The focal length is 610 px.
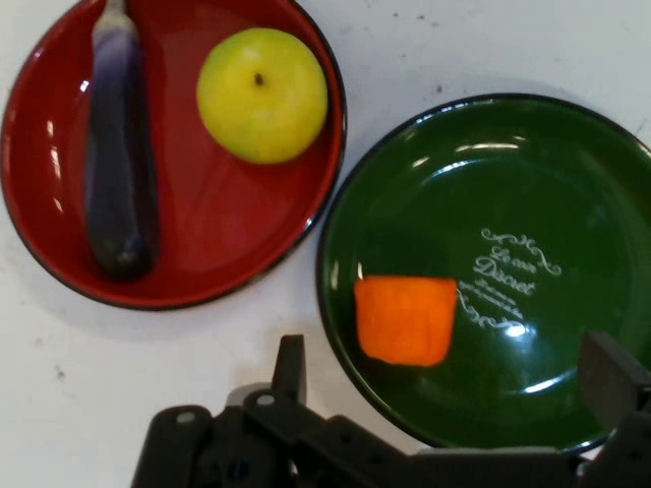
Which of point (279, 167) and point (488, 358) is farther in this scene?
point (279, 167)

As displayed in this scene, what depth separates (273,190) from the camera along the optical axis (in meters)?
0.44

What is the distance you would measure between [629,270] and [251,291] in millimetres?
244

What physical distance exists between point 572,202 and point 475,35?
0.14 metres

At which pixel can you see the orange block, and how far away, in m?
(406, 320), 0.346 m

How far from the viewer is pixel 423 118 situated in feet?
1.31

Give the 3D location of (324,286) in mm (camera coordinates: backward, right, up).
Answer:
(-392, -1, -27)

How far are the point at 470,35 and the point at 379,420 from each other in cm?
27.1

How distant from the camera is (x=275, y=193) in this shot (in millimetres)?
435

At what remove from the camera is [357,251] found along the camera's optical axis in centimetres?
41.0

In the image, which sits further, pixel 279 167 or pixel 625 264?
pixel 279 167

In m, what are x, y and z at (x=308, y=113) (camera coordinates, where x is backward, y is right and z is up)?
(-0.382, -0.011, 0.081)

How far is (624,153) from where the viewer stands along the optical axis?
38.5 cm

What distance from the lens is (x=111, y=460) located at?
0.42 metres

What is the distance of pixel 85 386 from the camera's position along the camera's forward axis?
1.412ft

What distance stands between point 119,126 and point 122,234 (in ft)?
0.26

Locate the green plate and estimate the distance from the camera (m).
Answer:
(570, 203), 0.401 m

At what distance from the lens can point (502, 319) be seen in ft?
1.29

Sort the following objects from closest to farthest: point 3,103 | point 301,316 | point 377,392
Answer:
1. point 377,392
2. point 301,316
3. point 3,103
